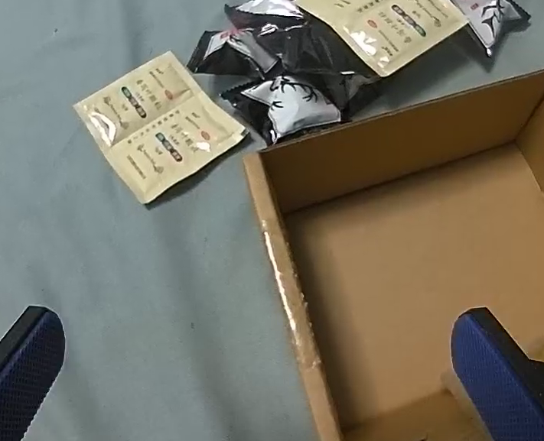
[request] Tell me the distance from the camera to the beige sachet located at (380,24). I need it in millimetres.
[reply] around 261 millimetres
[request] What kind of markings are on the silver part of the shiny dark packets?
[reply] They have black, brushstroke-like markings on the silver.
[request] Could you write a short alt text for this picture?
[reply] A robot gripper's blue fingertips hover over a cloth-covered surface with an open box and some small packets.
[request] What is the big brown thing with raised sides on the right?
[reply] An open cardboard box
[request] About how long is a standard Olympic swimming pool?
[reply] 50 metres
